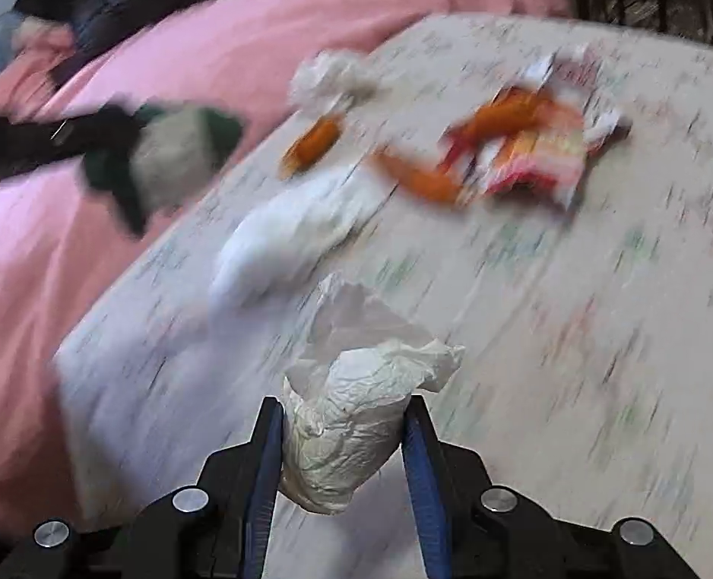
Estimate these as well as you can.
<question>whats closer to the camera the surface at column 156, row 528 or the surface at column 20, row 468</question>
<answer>the surface at column 156, row 528</answer>
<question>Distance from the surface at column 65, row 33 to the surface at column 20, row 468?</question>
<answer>1.162 meters</answer>
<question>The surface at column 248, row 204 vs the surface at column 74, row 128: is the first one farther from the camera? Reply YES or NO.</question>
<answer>YES</answer>
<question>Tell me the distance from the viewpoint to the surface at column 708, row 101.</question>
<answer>0.251 meters</answer>
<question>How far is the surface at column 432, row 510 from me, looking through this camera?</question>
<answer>0.078 meters</answer>
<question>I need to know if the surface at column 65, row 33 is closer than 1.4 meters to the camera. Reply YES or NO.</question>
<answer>YES</answer>
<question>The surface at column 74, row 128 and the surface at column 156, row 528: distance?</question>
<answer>0.137 meters</answer>
